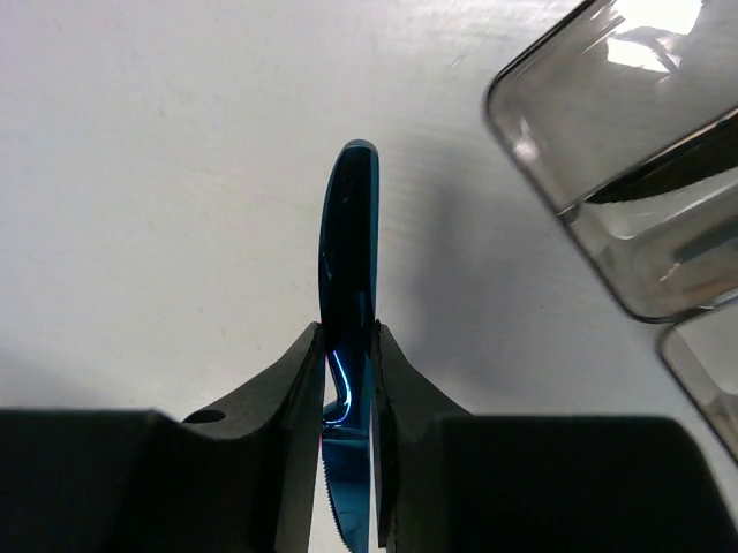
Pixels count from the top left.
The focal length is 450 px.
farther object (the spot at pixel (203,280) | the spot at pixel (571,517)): the spot at pixel (203,280)
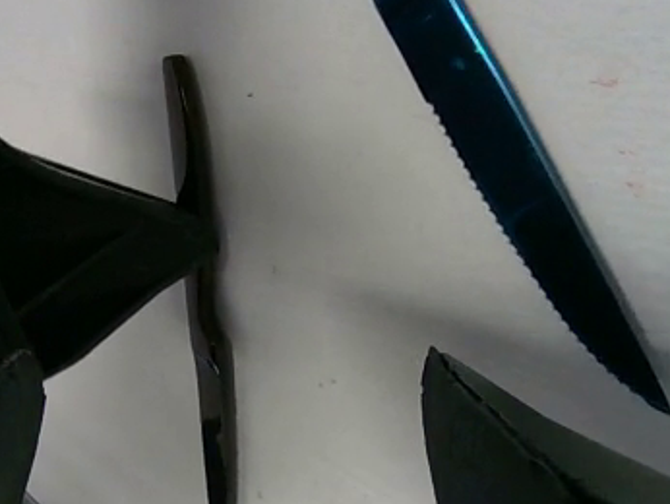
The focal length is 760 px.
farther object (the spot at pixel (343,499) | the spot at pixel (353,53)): the spot at pixel (343,499)
